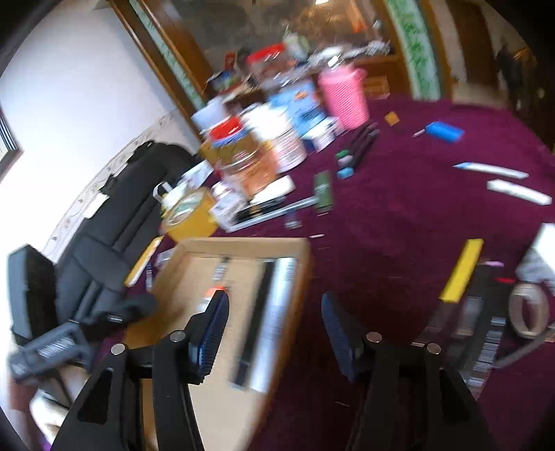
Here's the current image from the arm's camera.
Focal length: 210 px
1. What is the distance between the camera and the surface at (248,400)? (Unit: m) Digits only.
0.154
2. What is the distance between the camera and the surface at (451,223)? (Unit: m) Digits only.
0.184
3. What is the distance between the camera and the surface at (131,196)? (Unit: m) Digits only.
1.028
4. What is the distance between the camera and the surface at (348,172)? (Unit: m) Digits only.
0.302
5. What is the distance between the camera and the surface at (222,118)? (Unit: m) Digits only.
0.382
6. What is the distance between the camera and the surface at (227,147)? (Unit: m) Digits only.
0.291
